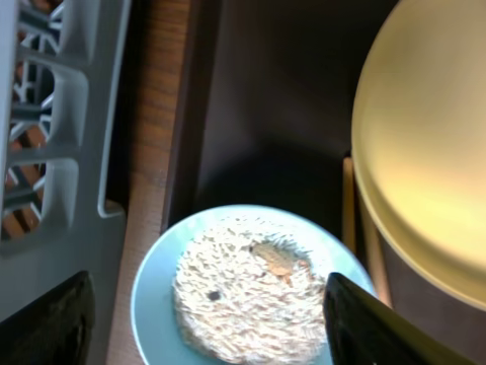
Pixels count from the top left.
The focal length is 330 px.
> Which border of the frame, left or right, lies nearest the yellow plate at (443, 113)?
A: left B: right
B: right
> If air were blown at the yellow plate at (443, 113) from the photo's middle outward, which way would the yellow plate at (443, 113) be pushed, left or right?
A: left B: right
B: right
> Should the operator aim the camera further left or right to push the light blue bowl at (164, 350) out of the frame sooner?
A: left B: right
B: right
